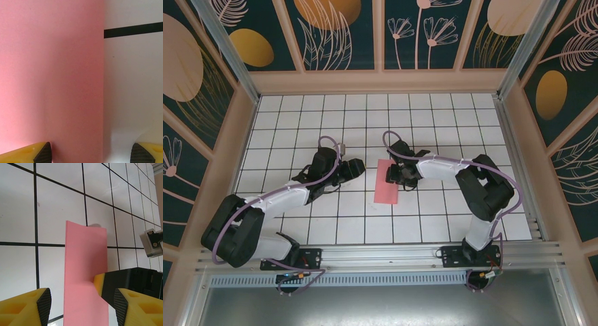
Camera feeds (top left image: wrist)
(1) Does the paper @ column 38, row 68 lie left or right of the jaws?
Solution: left
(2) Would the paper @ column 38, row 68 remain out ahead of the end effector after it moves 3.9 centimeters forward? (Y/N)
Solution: N
